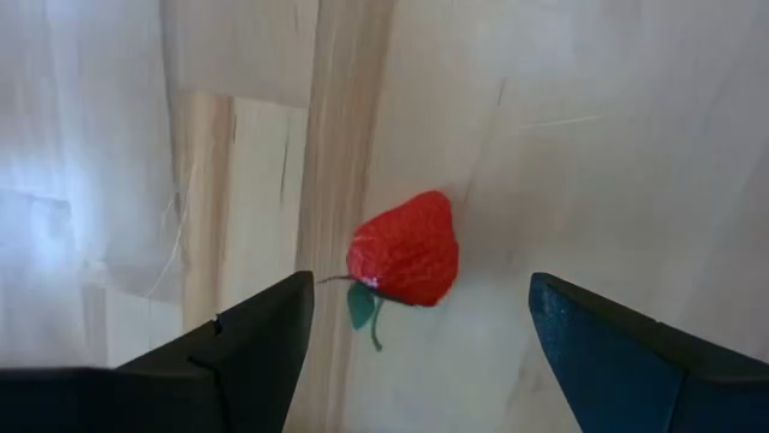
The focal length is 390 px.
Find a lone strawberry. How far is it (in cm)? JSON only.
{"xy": [407, 251], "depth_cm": 10.8}
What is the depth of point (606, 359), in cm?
7.5
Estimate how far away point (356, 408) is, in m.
0.16
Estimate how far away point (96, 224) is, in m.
0.15
